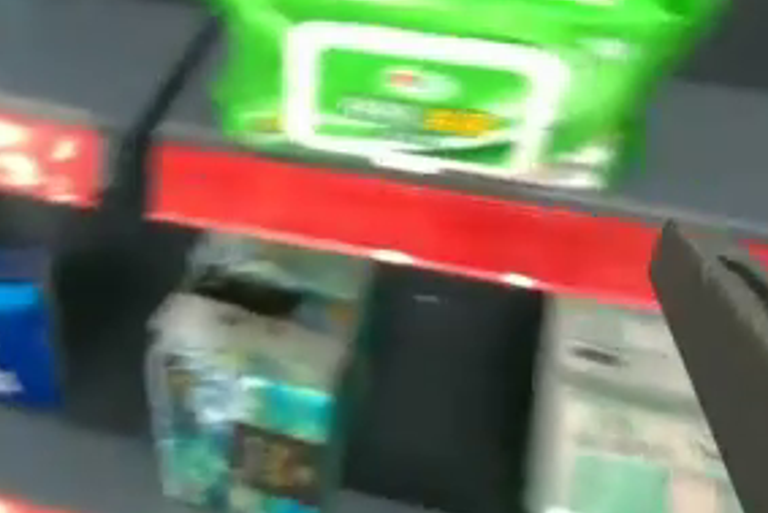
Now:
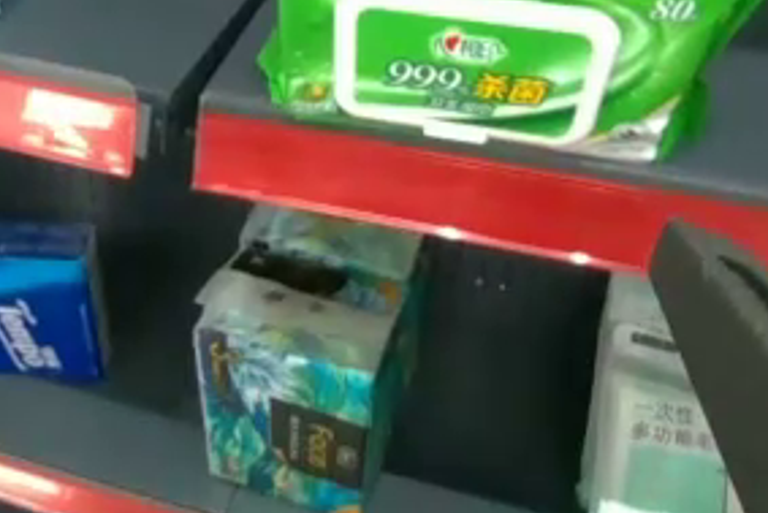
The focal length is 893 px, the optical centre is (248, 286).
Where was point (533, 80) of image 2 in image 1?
[478, 113]
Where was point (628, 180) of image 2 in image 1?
[573, 207]
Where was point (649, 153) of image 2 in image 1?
[591, 182]
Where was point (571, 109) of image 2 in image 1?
[514, 142]
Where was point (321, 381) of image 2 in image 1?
[277, 401]
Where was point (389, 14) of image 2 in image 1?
[342, 52]
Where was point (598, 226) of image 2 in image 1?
[544, 251]
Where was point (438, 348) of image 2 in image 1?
[387, 365]
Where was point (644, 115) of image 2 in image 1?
[583, 146]
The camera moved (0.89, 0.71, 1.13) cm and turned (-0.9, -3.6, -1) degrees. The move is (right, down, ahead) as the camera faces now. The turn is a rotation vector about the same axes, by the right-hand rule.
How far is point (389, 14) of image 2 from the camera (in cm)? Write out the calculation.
Same point in image 1: (342, 52)
Lens distortion: small
With the camera's turn undone = (342, 52) rotated by (0.9, 3.6, 1) degrees = (404, 37)
Disparity in y = 37 − 14 = 23 px
Pixels from centre = 37 − 286 = -249 px
Depth = (focal length × move down − pixels from centre × move ahead) / disparity = (893 × 0.71 − (-249) × 1.13) / 23 = (634.03 − (-281.37)) / 23 = 915.4 / 23 = 39.8 cm
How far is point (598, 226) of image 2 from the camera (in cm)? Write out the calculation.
Same point in image 1: (544, 251)
Lens distortion: small
With the camera's turn undone = (544, 251) rotated by (0.9, 3.6, 1) degrees = (609, 242)
Disparity in y = 242 − 226 = 16 px
Pixels from centre = 242 − 286 = -44 px
Depth = (focal length × move down − pixels from centre × move ahead) / disparity = (893 × 0.71 − (-44) × 1.13) / 16 = (634.03 − (-49.72)) / 16 = 683.75 / 16 = 42.7 cm
